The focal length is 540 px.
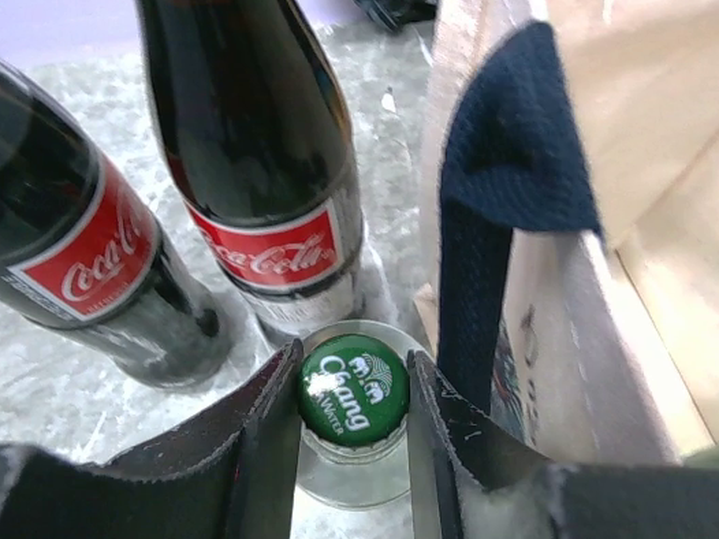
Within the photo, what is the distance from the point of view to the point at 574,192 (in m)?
0.071

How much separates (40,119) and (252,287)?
0.089 meters

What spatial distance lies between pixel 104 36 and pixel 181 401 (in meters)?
0.293

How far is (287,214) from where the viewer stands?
168mm

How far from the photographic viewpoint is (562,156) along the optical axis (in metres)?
0.072

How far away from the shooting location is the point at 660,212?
0.938 ft

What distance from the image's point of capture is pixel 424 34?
0.436 metres

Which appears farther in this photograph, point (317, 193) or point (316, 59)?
point (317, 193)

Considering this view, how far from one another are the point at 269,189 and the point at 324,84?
0.033 metres

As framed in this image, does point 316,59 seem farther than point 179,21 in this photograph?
Yes

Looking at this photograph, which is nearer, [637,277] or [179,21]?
[179,21]

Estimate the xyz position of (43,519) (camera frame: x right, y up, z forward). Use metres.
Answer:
(-0.019, -0.015, 0.032)

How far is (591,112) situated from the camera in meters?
0.183

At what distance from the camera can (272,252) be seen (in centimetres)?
18.3

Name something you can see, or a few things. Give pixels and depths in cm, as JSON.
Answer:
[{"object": "green-capped bottle", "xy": [351, 390], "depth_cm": 10.8}]

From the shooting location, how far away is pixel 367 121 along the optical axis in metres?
0.401

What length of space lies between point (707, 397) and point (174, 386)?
1.009 ft

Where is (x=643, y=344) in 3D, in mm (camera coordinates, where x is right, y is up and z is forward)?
(172, -45, 316)
